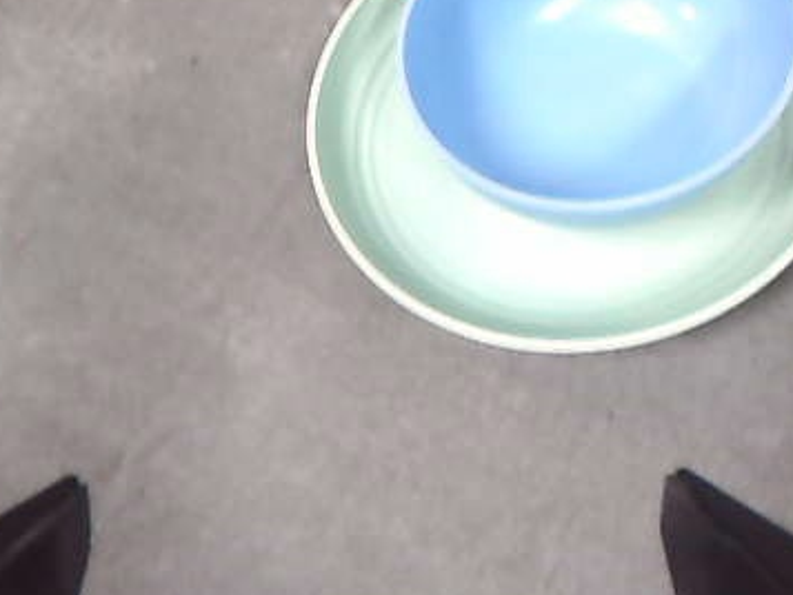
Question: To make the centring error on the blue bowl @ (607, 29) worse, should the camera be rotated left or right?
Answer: Left.

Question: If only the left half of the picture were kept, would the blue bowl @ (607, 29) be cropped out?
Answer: Yes.

